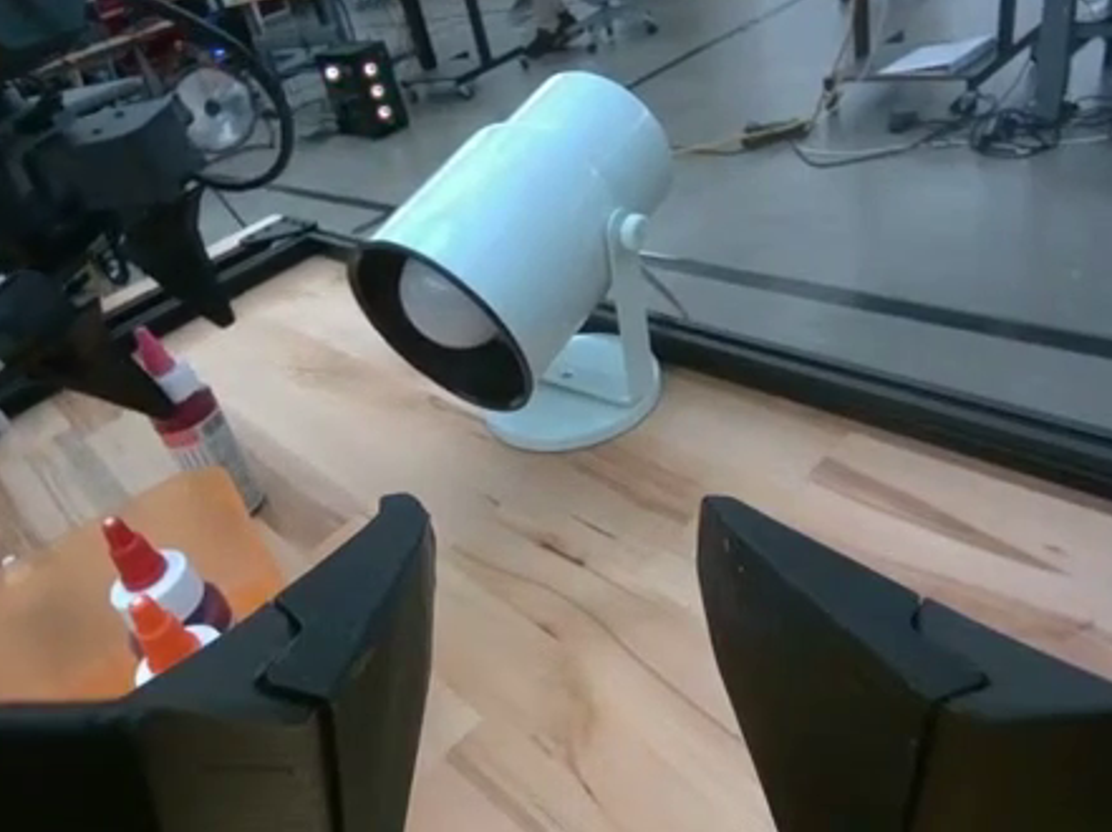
<question>Sweeping the big white cylinder at pixel (500, 228) farther from the red-capped food coloring bottle at pixel (197, 434): fingers go on which side of the big white cylinder at pixel (500, 228), right or left, in the camera view?</question>
<answer>left</answer>
<question>If the image's left-right axis were kept as is, which side of the red-capped food coloring bottle at pixel (197, 434) would the big white cylinder at pixel (500, 228) be on: right or left?</question>
<answer>right</answer>
